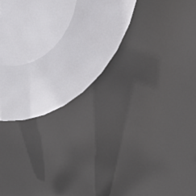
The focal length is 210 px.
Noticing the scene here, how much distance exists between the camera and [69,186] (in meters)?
0.154

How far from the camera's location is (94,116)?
5.78 inches

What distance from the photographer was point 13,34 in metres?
0.146

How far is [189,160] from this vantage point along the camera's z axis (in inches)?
5.53

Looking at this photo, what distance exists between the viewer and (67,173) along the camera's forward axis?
0.153m

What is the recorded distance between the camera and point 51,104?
0.130 m
